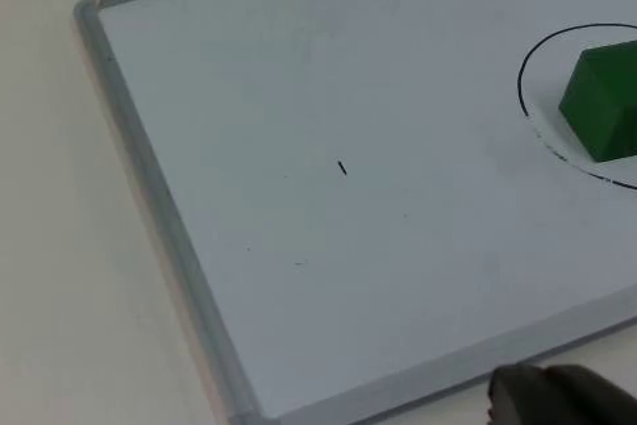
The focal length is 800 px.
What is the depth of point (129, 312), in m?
0.454
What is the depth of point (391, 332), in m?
0.435
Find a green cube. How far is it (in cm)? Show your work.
Position in the image: (603, 99)
Edges: (600, 48), (600, 161)
Apparent size = 161 - 48 = 113 px
Physical size: about 6.8 cm
Depth = focal length * physical size / apparent size = 800 * 6.8 / 113 = 48.1 cm
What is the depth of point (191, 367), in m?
0.429
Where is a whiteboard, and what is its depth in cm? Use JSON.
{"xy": [388, 221], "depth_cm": 48.3}
